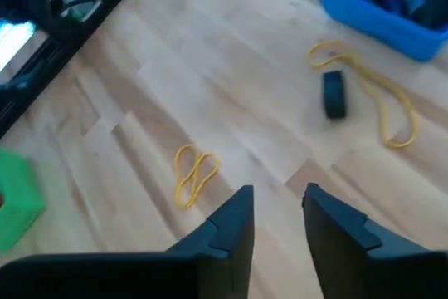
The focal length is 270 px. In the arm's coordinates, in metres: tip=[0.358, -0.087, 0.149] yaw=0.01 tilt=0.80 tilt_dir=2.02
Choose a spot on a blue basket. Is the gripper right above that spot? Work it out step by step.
Blue basket: pixel (416, 41)
Spot straight below the gripper: (337, 224)
Gap right in the image ~ 0.084 m
Gap up in the image ~ 0.144 m
Image right, in the arm's axes = (cos(yaw), sin(yaw)) = (cos(0.01), sin(0.01)) = (1.000, 0.010)
Image up, in the arm's axes = (-sin(yaw), cos(yaw)) = (-0.010, 1.000)
Move = gap right * image right + gap up * image up = 0.084 * (1.000, 0.010) + 0.144 * (-0.010, 1.000) = (0.083, 0.145) m
Target = tip + move = (0.358, -0.087) + (0.083, 0.145) = (0.441, 0.058) m
Length of the move = sqrt(0.083**2 + 0.145**2) = 0.167 m
Lined up (within 0.02 m)? 0.167 >= 0.02, so no
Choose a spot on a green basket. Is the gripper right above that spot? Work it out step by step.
Green basket: pixel (14, 200)
Spot straight below the gripper: (337, 224)
Gap right in the image ~ -0.410 m
Gap up in the image ~ 0.037 m
Image right, in the arm's axes = (cos(yaw), sin(yaw)) = (cos(0.01), sin(0.01)) = (1.000, 0.010)
Image up, in the arm's axes = (-sin(yaw), cos(yaw)) = (-0.010, 1.000)
Move = gap right * image right + gap up * image up = -0.410 * (1.000, 0.010) + 0.037 * (-0.010, 1.000) = (-0.410, 0.033) m
Target = tip + move = (0.358, -0.087) + (-0.410, 0.033) = (-0.052, -0.054) m
Length of the move = sqrt((-0.410)**2 + 0.033**2) = 0.411 m
Lined up (within 0.02 m)? 0.411 >= 0.02, so no
